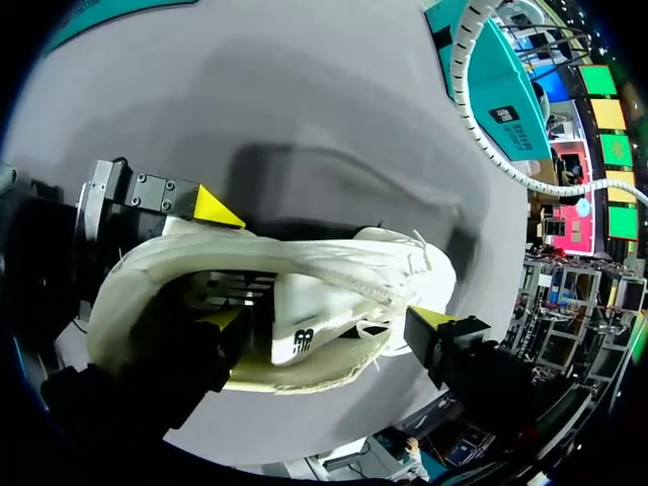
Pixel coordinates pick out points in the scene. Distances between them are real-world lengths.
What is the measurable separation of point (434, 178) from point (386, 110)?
0.108m

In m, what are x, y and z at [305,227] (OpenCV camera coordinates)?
(-0.020, -0.005, 0.181)

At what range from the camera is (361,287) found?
98mm

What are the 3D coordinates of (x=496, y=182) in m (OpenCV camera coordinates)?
(0.372, -0.111, 0.358)

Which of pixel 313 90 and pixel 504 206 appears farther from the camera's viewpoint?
pixel 504 206

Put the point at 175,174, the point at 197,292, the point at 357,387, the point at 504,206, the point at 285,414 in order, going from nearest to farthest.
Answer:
the point at 197,292 → the point at 175,174 → the point at 285,414 → the point at 357,387 → the point at 504,206

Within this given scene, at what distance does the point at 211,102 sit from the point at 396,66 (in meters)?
0.239

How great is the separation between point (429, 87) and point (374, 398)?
1.553ft

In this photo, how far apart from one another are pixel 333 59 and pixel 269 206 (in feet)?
0.582

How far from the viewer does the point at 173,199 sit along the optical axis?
0.101 m

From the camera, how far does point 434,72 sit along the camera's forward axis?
0.254 meters

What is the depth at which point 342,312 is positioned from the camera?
0.106 meters

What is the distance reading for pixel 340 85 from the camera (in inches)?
7.27

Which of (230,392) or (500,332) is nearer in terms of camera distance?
(230,392)

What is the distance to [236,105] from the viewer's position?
0.145m

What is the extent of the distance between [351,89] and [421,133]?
109 millimetres

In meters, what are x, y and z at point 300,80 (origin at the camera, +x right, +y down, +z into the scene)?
(-0.027, -0.146, 0.166)

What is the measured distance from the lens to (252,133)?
0.154 meters

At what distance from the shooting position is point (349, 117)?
0.192 m

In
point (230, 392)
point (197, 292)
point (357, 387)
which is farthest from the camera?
point (357, 387)

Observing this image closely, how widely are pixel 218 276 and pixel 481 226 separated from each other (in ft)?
1.339

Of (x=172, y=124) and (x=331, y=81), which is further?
(x=331, y=81)

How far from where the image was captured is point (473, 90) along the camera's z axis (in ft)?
0.743
